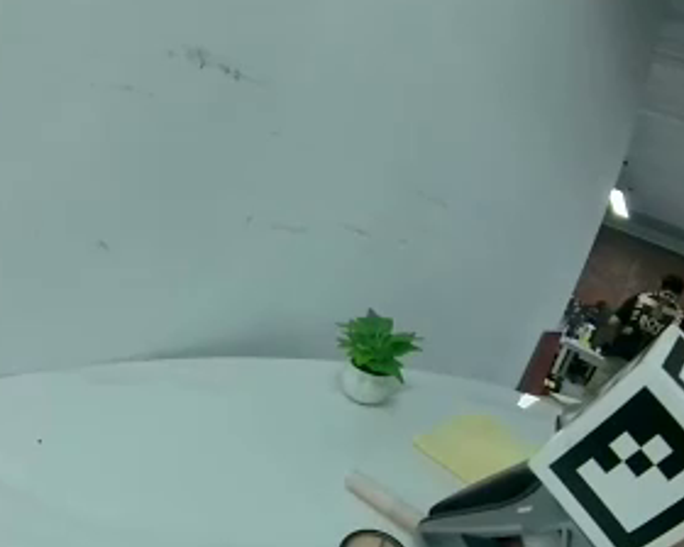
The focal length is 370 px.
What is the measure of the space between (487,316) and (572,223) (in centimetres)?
67.5

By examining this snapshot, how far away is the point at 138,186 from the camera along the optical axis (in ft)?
1.154

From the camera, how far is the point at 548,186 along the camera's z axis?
1.048 m

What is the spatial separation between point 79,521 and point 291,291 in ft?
1.238

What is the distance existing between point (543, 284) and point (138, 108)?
4.560 feet

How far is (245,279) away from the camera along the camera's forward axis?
18.25 inches

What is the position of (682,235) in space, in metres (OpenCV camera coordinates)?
(5.055, -0.942, 4.423)

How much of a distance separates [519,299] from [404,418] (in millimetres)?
943

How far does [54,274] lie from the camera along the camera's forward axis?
1.027 ft

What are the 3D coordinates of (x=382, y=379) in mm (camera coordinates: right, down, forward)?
(44, 116, 393)

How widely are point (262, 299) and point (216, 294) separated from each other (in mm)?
66

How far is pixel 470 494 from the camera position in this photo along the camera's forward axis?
0.193m

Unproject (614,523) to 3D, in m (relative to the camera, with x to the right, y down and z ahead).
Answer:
(0.105, 0.090, 0.095)

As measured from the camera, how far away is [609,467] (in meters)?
0.102

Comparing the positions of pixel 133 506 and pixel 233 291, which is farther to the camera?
pixel 233 291

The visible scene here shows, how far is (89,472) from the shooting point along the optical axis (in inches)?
8.47

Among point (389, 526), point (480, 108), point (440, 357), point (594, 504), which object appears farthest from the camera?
point (440, 357)

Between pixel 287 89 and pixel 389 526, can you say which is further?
pixel 287 89

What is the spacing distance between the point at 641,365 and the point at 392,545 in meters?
0.191

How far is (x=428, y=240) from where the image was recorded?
706 millimetres

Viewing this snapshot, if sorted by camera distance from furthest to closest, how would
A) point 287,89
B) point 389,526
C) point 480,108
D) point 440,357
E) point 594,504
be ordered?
point 440,357 → point 480,108 → point 287,89 → point 389,526 → point 594,504

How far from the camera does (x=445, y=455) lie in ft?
1.104

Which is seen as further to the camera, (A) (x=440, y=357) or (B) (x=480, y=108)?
(A) (x=440, y=357)
